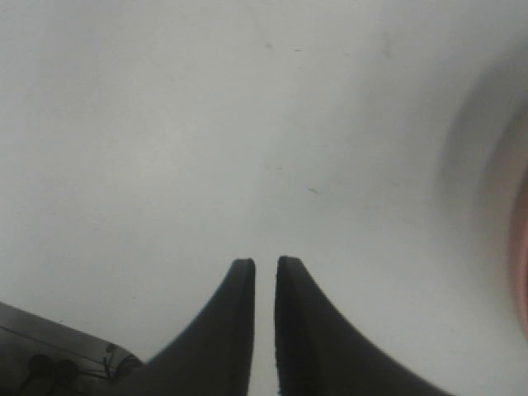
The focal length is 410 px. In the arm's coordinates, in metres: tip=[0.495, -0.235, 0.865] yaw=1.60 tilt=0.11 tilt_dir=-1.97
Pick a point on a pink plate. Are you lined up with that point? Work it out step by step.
Pink plate: pixel (520, 248)
Going straight down, the gripper lands at: (280, 173)
Gap right in the image ≈ 0.129 m
Gap up in the image ≈ -0.034 m
Image right, in the arm's axes = (cos(yaw), sin(yaw)) = (cos(1.60), sin(1.60)) = (-0.029, 1.000)
Image up, in the arm's axes = (-sin(yaw), cos(yaw)) = (-1.000, -0.029)
Move = gap right · image right + gap up · image up = 0.129 · (-0.029, 1.000) + (-0.034) · (-1.000, -0.029) = (0.030, 0.130) m
Target = tip + move = (0.495, -0.235) + (0.030, 0.130) = (0.525, -0.105) m
Length of the move = √(0.030² + 0.130²) = 0.133 m
Lined up (within 0.02 m)? 0.133 ≥ 0.02, so no
